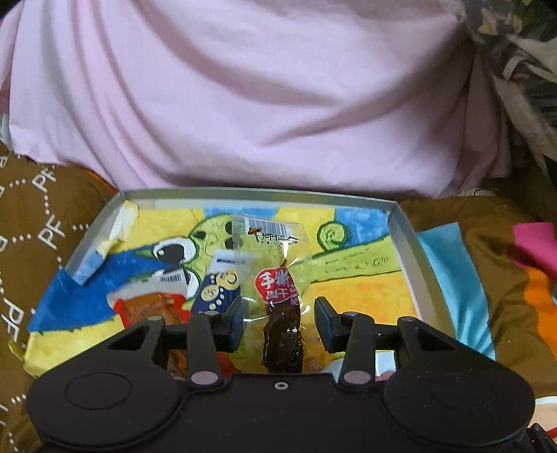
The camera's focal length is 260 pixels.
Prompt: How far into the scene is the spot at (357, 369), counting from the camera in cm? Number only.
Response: 6.3

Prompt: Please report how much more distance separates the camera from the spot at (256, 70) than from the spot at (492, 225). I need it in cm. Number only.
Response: 5.0

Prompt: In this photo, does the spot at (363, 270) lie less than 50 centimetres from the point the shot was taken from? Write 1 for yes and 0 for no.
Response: 1

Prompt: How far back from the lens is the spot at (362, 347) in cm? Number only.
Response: 7.7

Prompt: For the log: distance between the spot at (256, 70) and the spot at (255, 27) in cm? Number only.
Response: 6.8

